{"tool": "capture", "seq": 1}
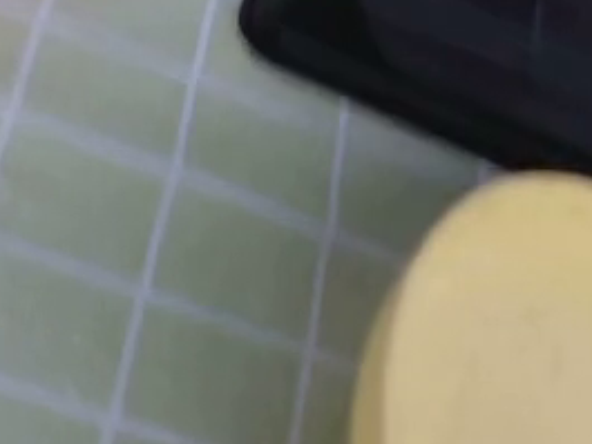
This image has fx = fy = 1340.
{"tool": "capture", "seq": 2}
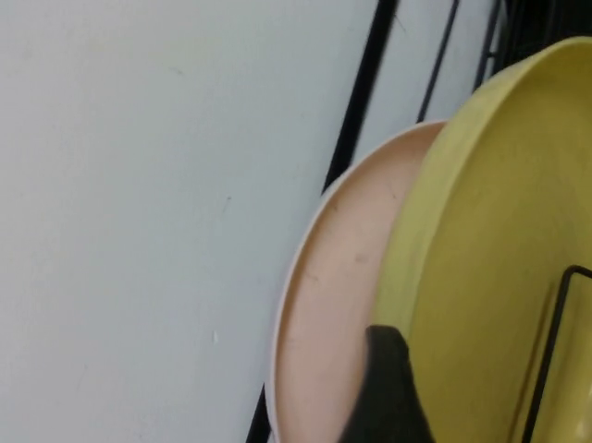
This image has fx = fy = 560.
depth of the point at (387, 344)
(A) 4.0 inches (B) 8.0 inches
A

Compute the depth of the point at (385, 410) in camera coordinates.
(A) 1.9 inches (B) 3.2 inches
B

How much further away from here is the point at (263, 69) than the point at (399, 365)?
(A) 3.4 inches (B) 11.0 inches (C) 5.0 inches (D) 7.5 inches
D

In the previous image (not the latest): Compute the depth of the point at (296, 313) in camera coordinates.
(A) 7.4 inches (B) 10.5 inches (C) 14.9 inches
C

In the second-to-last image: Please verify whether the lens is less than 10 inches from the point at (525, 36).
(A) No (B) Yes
A

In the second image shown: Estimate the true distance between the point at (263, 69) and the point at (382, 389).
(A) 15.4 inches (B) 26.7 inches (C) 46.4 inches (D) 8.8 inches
D

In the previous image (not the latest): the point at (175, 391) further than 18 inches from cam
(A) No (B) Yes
A

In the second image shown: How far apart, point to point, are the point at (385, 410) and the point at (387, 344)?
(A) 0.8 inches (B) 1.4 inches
A

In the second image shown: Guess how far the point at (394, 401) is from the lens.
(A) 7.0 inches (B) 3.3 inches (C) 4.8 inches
B

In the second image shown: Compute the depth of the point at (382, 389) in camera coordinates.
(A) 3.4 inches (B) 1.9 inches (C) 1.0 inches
A

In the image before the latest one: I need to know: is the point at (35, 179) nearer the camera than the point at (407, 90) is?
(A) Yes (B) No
A

